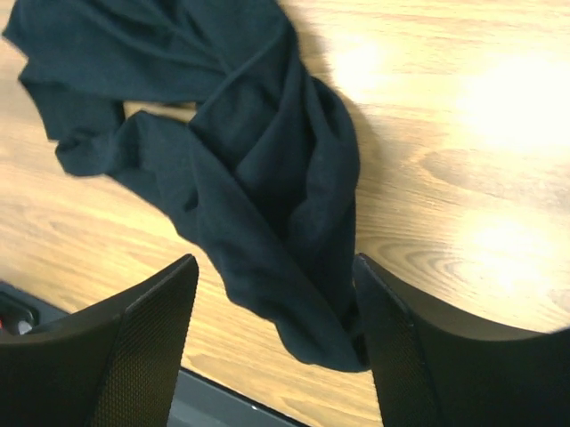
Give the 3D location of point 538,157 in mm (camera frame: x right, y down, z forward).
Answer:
(151, -35, 208)

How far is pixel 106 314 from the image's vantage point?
0.085 meters

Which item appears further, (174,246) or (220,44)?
(174,246)

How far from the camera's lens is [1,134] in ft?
1.281

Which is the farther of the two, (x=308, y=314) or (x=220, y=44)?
(x=220, y=44)

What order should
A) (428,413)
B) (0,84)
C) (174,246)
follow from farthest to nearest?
(0,84) > (174,246) > (428,413)

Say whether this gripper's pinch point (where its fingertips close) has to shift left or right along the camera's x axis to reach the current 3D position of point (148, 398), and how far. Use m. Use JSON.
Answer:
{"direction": "left", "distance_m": 0.033}

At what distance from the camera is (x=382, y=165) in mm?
243

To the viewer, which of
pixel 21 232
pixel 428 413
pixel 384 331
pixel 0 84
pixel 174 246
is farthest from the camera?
pixel 21 232

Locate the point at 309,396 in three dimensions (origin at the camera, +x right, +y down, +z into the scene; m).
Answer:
(0.020, 0.164, 0.314)

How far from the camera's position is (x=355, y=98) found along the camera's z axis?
9.42 inches

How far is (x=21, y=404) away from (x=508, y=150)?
0.248 meters

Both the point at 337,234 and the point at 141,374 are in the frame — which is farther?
the point at 337,234

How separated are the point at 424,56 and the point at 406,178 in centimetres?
7.8

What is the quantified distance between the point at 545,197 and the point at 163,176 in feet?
0.830

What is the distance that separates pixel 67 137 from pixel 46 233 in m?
0.154

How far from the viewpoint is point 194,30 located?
231 millimetres

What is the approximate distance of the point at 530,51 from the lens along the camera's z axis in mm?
197

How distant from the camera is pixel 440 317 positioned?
0.080m

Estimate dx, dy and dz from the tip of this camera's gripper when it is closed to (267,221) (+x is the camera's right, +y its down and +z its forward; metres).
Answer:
(-0.006, -0.016, 0.066)

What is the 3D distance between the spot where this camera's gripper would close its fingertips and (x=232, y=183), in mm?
70

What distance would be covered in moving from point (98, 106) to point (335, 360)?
29.0 cm

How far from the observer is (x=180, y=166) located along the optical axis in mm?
248

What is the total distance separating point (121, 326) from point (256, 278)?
0.112 meters

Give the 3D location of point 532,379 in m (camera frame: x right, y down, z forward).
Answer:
(0.032, 0.021, 0.045)

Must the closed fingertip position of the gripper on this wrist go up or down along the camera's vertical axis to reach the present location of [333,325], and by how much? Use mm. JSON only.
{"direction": "down", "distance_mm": 43}

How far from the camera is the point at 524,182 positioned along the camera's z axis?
214mm
